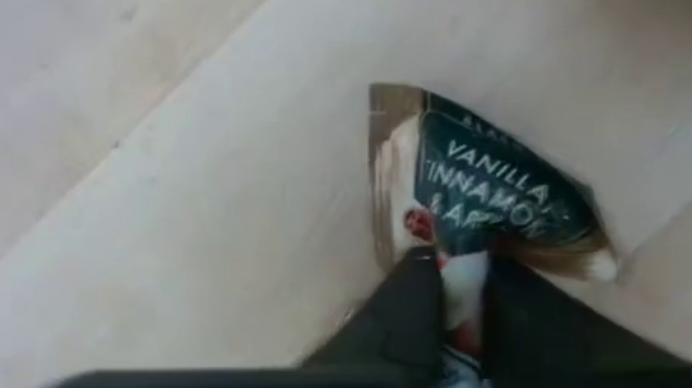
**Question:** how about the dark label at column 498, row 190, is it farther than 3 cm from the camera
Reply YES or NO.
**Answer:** YES.

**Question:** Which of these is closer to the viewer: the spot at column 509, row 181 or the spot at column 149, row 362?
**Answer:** spot at column 509, row 181

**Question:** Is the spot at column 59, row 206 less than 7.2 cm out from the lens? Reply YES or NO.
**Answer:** NO.

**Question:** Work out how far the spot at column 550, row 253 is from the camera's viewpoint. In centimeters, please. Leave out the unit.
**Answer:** 9

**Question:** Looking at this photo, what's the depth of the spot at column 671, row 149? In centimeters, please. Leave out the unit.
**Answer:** 8

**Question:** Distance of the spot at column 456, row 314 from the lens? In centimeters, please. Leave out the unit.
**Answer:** 9

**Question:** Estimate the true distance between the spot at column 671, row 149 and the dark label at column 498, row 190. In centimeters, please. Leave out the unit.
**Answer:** 3

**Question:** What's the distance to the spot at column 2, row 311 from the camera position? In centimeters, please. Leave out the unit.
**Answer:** 10

